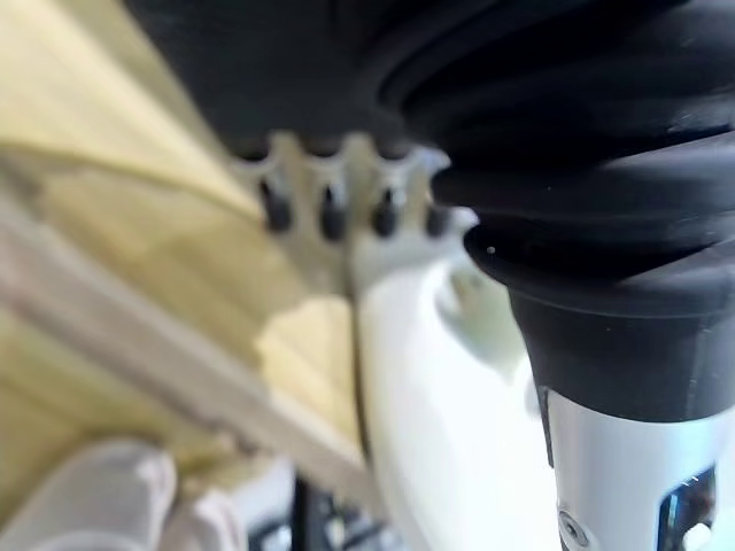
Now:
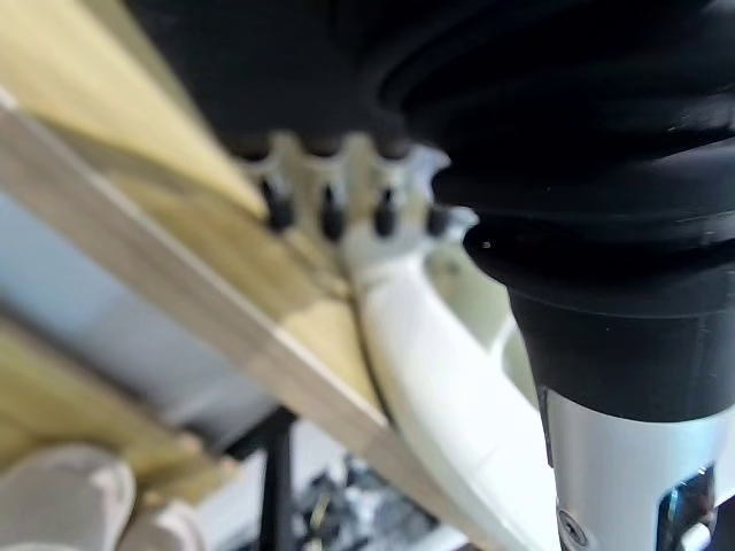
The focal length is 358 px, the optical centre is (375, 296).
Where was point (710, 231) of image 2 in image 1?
on the gripper
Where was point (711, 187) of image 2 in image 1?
on the gripper
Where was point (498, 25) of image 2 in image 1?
on the gripper
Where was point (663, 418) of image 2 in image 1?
on the gripper
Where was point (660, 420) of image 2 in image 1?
on the gripper
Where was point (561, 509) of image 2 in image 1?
on the gripper
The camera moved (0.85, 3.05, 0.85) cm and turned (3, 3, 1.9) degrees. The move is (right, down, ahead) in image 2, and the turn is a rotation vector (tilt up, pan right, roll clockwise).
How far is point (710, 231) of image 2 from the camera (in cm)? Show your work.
Same point in image 1: it moves with the camera, so can't triangulate
Estimated depth ≈ 5.3 cm
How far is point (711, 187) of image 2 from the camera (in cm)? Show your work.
Same point in image 1: it moves with the camera, so can't triangulate
Estimated depth ≈ 4.7 cm
